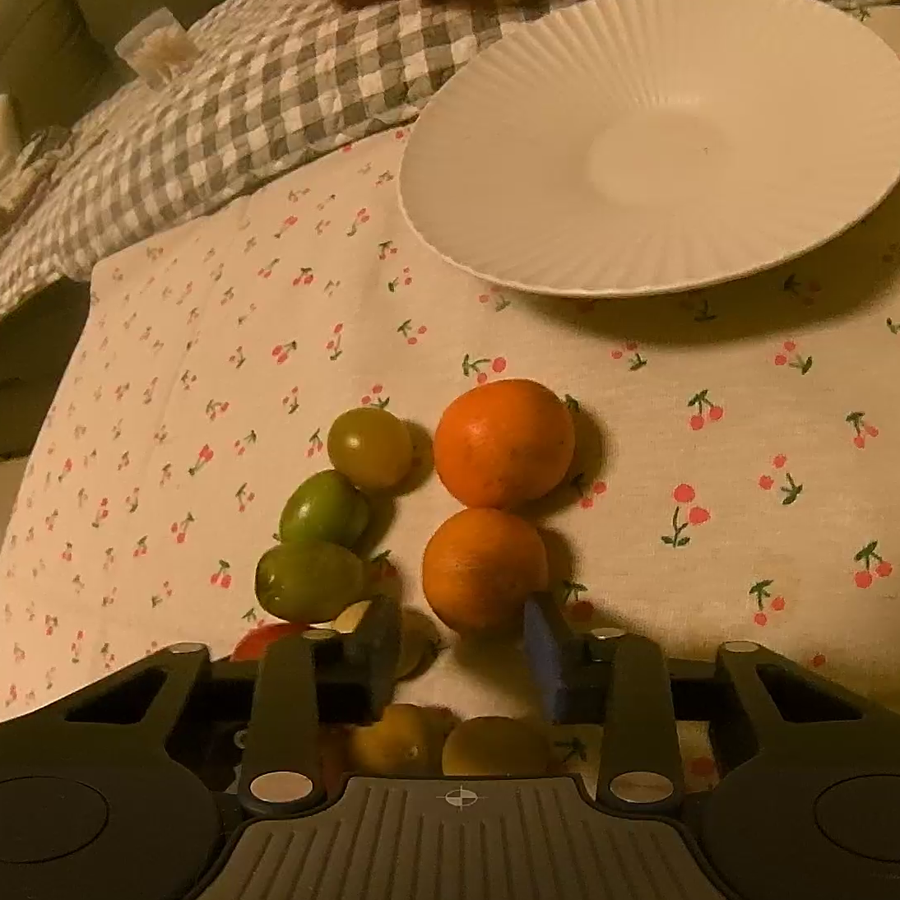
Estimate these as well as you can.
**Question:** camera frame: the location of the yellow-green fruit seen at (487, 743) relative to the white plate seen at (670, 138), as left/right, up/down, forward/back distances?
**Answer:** Left by 8.3 centimeters, down by 21.1 centimeters, back by 8.3 centimeters

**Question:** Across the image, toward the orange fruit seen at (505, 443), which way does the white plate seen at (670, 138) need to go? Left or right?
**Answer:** Left

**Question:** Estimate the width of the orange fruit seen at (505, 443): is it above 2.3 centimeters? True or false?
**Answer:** True

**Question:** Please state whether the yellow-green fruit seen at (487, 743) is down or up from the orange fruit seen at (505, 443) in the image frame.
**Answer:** Down

